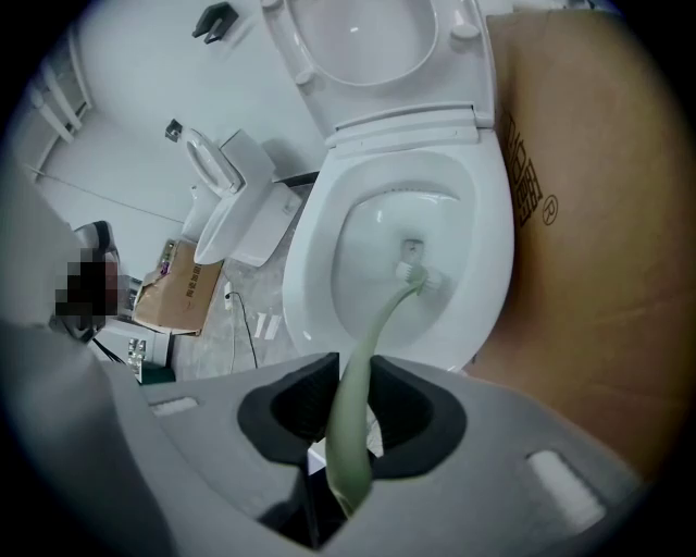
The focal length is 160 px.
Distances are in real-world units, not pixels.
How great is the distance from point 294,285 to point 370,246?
255 millimetres

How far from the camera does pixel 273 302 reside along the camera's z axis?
2.994 ft

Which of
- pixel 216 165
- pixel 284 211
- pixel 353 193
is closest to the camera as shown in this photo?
pixel 353 193

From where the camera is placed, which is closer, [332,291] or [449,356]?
[449,356]

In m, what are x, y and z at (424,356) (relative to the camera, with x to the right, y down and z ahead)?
(0.076, 0.087, 0.154)

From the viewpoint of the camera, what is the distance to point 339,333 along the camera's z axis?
0.250m

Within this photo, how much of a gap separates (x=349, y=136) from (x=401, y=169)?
144mm

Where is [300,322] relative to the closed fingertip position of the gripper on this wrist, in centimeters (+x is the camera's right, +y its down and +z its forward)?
(-6.9, 1.9, 12.6)

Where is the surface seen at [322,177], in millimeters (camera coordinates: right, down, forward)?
(-67, -220, 344)

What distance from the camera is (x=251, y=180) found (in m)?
0.748

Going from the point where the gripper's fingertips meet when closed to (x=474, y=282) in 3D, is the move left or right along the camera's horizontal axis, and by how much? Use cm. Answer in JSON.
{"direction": "right", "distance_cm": 14.2}

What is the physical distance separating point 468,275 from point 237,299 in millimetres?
1368

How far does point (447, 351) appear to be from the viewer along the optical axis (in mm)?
144

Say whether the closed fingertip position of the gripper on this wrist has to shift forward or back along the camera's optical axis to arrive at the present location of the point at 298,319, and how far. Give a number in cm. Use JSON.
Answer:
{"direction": "forward", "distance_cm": 13.0}

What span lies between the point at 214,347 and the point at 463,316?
1669 mm

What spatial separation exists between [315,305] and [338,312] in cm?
6.4

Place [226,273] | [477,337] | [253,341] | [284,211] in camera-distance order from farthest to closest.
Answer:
[226,273] → [284,211] → [253,341] → [477,337]

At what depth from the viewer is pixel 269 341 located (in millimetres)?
839

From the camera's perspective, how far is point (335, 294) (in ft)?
1.088

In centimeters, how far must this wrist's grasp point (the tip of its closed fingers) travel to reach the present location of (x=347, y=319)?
20.6

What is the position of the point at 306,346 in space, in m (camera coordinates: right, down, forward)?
(-0.065, 0.103, 0.217)

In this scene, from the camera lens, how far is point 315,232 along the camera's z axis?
294 mm

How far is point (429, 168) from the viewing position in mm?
281

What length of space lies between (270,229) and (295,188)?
0.485 m

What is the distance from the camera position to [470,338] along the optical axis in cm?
13.8

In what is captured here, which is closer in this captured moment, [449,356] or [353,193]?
[449,356]

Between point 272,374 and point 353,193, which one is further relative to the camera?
point 353,193
